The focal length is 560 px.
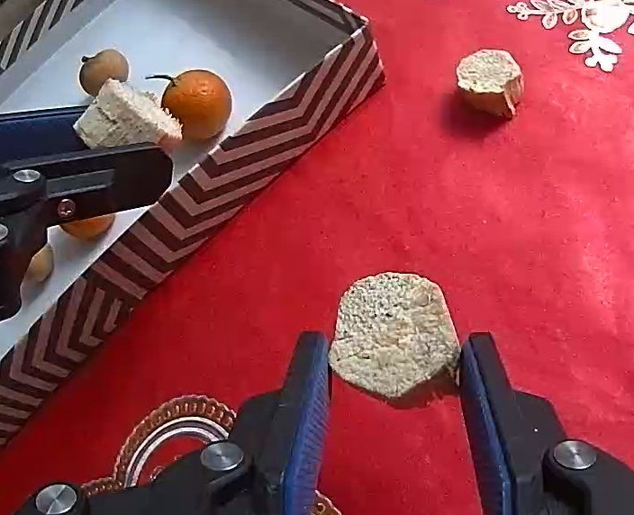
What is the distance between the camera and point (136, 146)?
0.151m

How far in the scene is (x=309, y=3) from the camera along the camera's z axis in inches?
9.16

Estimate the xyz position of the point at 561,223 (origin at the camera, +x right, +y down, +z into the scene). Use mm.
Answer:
(87, -11, 184)

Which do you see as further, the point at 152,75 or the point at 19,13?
the point at 19,13

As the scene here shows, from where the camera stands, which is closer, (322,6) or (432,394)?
(432,394)

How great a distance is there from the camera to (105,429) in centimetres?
20.8

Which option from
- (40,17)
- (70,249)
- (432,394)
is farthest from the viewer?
(40,17)

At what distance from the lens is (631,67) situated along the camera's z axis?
198 millimetres

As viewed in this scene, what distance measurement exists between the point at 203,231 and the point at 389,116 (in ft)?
0.298

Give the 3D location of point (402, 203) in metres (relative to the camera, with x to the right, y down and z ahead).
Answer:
(0.032, -0.021, 0.208)

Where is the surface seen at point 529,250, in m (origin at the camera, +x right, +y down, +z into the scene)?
(0.074, -0.002, 0.184)

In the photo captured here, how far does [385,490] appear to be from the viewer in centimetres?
16.8

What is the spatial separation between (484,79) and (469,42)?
0.039 m

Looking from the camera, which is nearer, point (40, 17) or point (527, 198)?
point (527, 198)

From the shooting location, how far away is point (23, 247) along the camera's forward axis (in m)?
0.109

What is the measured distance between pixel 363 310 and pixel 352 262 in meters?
0.081

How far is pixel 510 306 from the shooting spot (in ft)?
0.587

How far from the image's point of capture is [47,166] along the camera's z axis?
0.429 ft

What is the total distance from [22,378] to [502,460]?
0.195 m

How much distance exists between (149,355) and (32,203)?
111 mm

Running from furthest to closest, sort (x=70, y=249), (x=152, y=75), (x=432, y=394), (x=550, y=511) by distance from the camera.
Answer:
(x=152, y=75) > (x=70, y=249) > (x=432, y=394) > (x=550, y=511)

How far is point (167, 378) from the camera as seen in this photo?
20.9cm

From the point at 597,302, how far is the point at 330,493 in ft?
0.360
